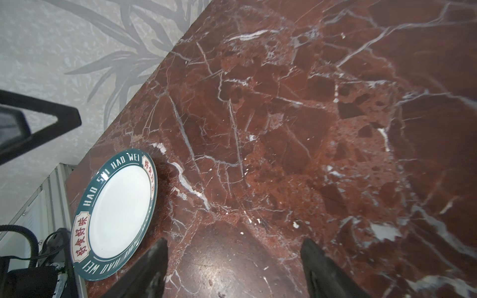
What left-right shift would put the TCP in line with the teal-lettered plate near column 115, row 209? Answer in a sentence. The off-center distance of the teal-lettered plate from the gripper centerline is 21.8 cm left.
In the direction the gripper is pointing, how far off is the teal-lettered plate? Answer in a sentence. The forward offset of the teal-lettered plate from the gripper's fingertips along the approach axis is 16.5 cm.
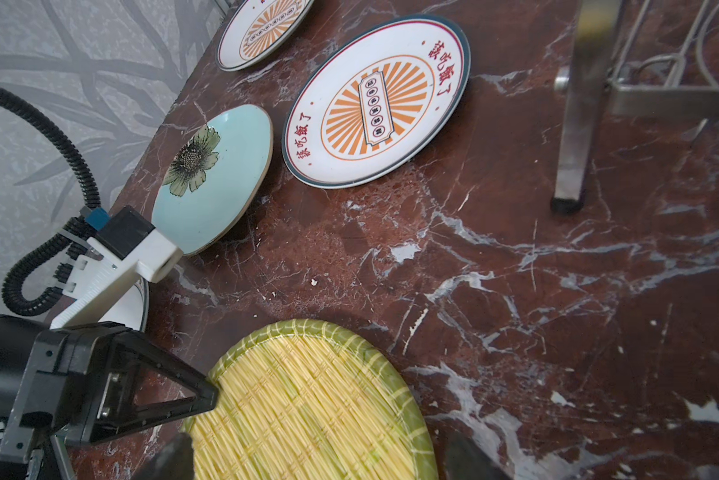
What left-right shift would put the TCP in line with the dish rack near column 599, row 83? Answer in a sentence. The off-center distance of the dish rack from the gripper centerline is 10.8 cm right.
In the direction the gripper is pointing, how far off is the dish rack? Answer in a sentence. The forward offset of the dish rack from the gripper's fingertips along the approach axis is 7.3 cm.
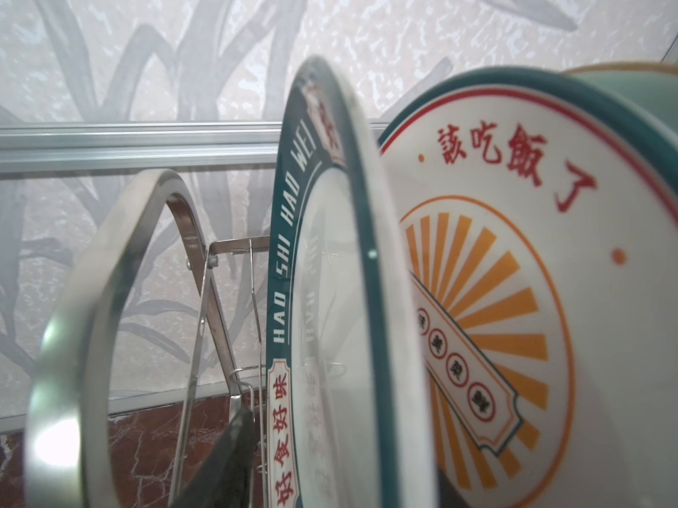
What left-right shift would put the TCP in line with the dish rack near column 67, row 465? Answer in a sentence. The off-center distance of the dish rack from the gripper centerline is 5.8 cm left.
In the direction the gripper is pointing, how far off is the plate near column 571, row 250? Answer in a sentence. The forward offset of the plate near column 571, row 250 from the gripper's fingertips along the approach axis is 0.7 cm.
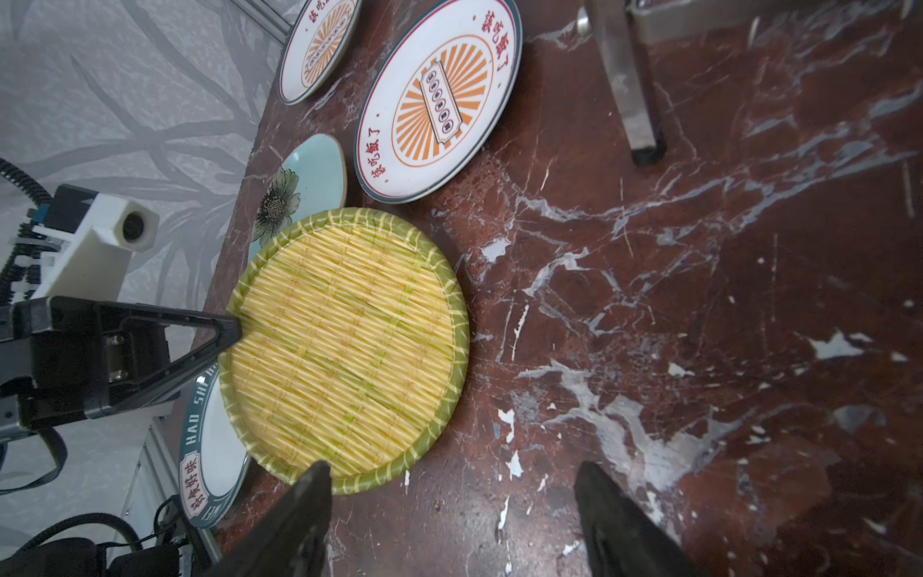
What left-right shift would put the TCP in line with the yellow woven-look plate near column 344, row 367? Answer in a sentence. The off-center distance of the yellow woven-look plate from the gripper centerline is 7.6 cm left.
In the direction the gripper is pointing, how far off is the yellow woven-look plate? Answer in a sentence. The forward offset of the yellow woven-look plate from the gripper's fingertips along the approach axis is 11.7 cm.
